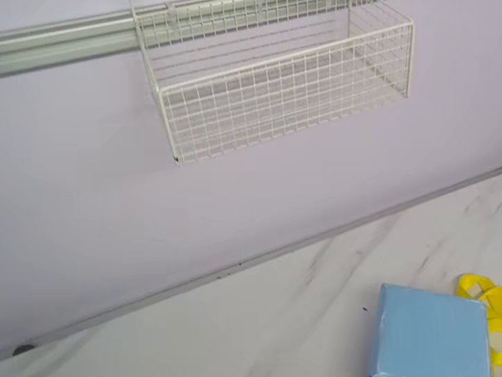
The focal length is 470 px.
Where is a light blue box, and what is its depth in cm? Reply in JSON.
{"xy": [431, 357], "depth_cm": 54.5}
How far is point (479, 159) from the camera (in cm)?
92.7
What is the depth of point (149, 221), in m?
0.676
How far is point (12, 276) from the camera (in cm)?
63.0
